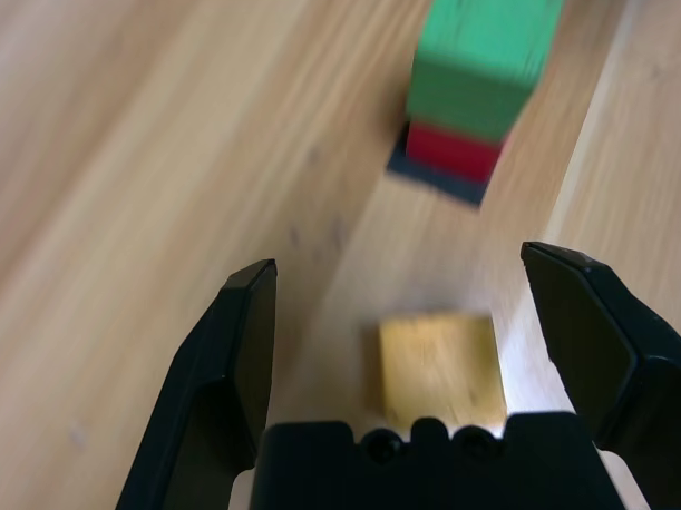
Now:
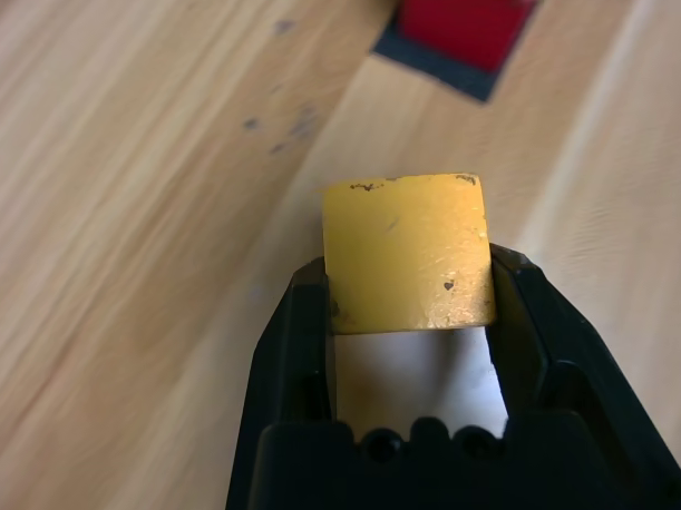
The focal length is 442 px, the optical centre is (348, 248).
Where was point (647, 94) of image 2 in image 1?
[603, 193]
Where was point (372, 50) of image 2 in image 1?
[386, 167]
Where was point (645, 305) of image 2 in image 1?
hidden
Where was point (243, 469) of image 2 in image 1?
on the gripper
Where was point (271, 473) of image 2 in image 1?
on the gripper
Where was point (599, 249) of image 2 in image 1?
hidden
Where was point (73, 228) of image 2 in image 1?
[160, 327]
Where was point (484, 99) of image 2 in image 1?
[476, 204]
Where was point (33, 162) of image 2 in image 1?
[126, 274]
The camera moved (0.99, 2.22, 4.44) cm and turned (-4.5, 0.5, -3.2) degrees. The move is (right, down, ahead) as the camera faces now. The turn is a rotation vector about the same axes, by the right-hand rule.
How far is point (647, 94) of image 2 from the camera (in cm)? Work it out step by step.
In image 1: (603, 193)
Lens distortion: small
Without the rotation = (603, 193) rotated by (4.5, -0.5, 3.2) degrees = (604, 172)
Shift in y = 172 - 94 = 78 px
Pixels from centre = 172 - 248 = -76 px
Depth = (focal length * move down - pixels from centre * move ahead) / shift = (442 * 2.22 - (-76) * 4.44) / 78 = (981.24 - (-337.44)) / 78 = 1318.68 / 78 = 16.9 cm
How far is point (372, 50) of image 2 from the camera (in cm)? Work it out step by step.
In image 1: (386, 167)
Lens distortion: small
Without the rotation = (386, 167) rotated by (4.5, -0.5, 3.2) degrees = (388, 133)
Shift in y = 133 - 50 = 83 px
Pixels from centre = 133 - 248 = -115 px
Depth = (focal length * move down - pixels from centre * move ahead) / shift = (442 * 2.22 - (-115) * 4.44) / 83 = (981.24 - (-510.6)) / 83 = 1491.84 / 83 = 18.0 cm
